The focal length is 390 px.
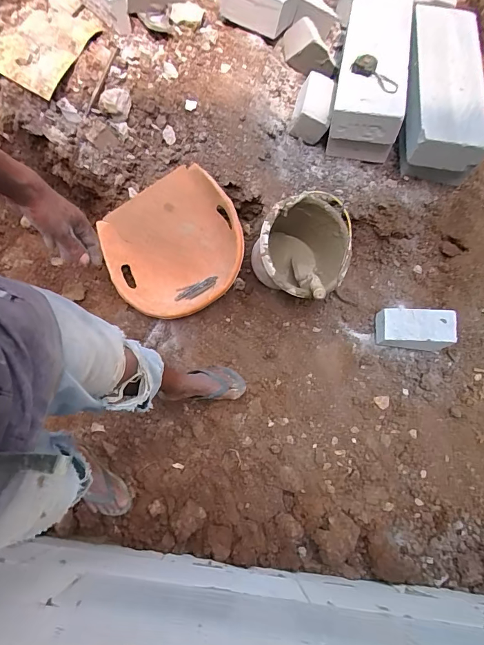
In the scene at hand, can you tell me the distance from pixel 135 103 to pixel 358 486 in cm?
137.4

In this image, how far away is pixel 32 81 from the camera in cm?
120.0

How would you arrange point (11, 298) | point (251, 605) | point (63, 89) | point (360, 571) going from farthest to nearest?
point (63, 89) > point (360, 571) > point (251, 605) > point (11, 298)

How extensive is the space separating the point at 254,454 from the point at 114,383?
24.87 inches

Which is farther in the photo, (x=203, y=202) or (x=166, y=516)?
(x=203, y=202)

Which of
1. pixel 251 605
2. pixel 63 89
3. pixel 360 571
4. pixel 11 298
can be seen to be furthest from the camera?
pixel 63 89

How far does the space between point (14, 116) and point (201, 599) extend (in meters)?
1.405

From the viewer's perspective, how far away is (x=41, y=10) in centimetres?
136.6

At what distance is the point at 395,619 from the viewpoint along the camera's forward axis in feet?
2.562

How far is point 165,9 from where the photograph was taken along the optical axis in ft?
4.329

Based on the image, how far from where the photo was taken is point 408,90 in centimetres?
116.3

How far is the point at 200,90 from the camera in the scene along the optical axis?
1.238 metres

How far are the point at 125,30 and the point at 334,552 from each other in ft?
5.668

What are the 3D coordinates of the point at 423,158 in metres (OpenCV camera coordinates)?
(0.555, -0.500, 1.191)

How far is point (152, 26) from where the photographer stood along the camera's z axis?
127.3 centimetres

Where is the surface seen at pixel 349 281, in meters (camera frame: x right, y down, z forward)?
(0.371, -0.142, 1.347)

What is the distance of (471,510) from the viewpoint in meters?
1.186

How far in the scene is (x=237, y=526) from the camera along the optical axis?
43.78 inches

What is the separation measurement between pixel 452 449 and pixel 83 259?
122.2cm

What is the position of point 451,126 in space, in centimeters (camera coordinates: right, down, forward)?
(60.8, -57.0, 113.2)

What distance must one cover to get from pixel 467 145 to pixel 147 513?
55.74 inches

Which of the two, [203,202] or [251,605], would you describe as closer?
[251,605]
